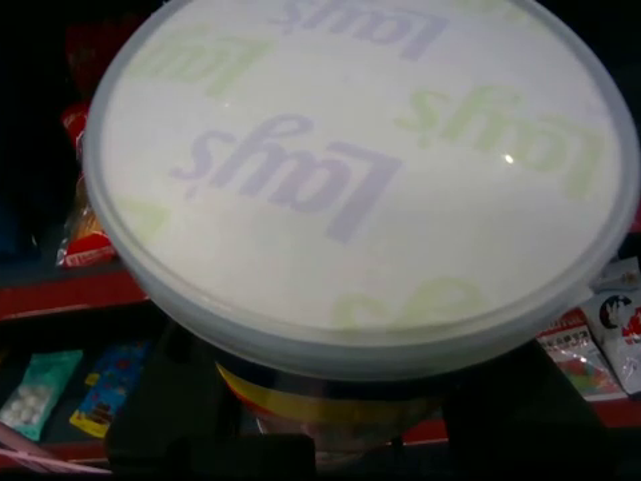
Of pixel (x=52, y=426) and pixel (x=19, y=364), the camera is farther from pixel (x=19, y=364).
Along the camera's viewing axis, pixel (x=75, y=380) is 90.4 centimetres out.
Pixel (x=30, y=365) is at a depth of 94.3 centimetres.
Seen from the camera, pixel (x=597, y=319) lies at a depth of 75.4 centimetres.
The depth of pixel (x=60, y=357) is 94.0 centimetres.
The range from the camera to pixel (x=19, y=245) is 57.8 centimetres.
